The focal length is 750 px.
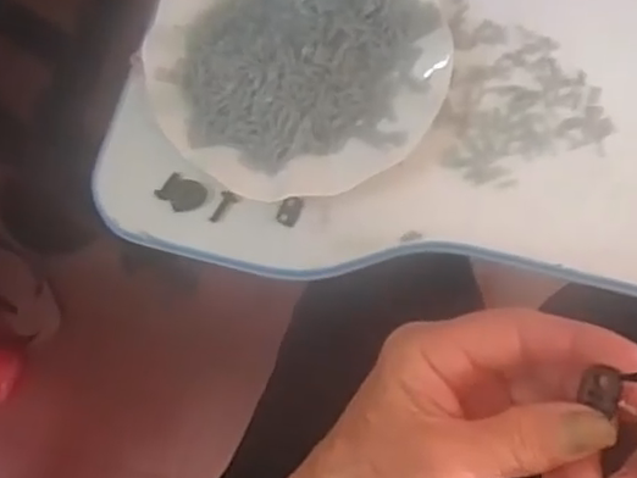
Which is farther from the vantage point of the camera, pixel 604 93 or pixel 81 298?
pixel 81 298

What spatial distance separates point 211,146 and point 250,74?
0.049 metres

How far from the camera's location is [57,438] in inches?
43.34

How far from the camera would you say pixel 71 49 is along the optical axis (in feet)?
2.312

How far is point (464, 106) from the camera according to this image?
464mm

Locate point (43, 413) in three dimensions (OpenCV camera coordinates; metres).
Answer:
(-0.388, 0.244, 1.094)

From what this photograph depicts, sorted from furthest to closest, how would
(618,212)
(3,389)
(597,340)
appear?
(3,389) > (618,212) > (597,340)

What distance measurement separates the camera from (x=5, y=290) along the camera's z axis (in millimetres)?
1114

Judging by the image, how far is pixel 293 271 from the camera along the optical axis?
45.0 cm

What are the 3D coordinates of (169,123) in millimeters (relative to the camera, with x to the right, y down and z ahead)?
(-91, -71, 458)

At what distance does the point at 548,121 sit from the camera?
45.7cm

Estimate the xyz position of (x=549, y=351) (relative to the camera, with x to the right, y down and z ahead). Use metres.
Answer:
(0.088, 0.042, 0.286)

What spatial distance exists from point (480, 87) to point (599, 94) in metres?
0.075

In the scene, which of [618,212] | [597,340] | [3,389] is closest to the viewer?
[597,340]

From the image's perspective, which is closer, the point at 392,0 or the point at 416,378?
the point at 416,378

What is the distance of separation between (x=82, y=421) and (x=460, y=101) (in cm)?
84.0

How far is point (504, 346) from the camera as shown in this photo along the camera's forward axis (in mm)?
290

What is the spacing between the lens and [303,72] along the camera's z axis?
17.42 inches

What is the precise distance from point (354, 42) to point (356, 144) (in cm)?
6.5

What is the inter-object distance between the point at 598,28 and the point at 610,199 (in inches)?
4.52

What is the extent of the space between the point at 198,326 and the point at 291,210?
0.668 metres

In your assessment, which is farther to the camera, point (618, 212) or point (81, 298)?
point (81, 298)

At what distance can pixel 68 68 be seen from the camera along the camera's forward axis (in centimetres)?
71.4
